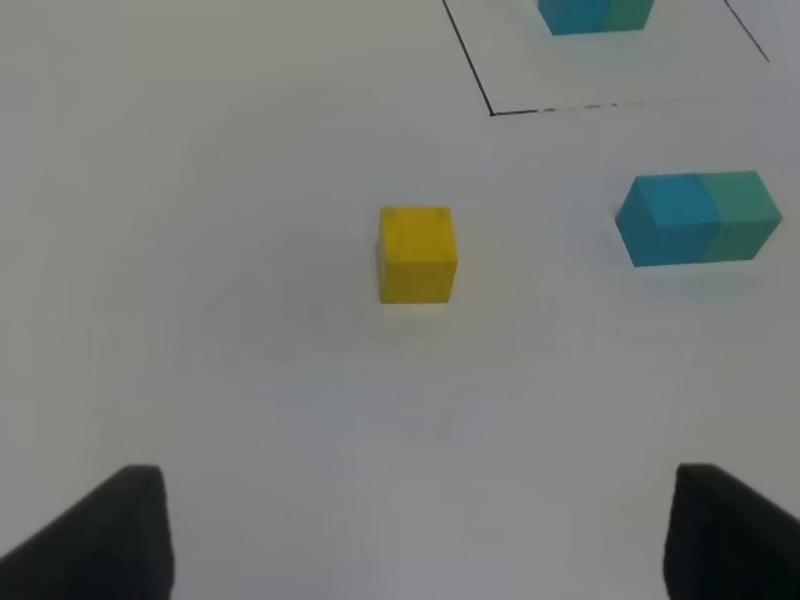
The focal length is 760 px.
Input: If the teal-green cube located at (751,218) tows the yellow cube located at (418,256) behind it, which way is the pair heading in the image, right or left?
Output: Right.
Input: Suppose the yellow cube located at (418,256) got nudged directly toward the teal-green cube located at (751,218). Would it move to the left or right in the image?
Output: Right.
